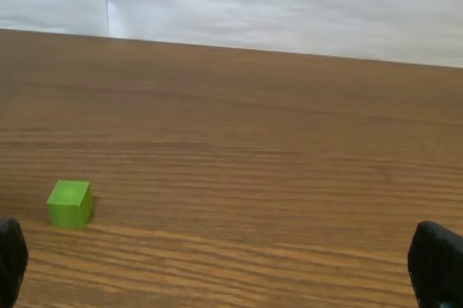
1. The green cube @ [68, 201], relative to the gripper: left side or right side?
Left.
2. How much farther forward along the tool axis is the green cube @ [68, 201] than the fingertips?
~16.4 cm.
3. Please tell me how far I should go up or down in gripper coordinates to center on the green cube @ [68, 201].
Down: 12.6 cm.
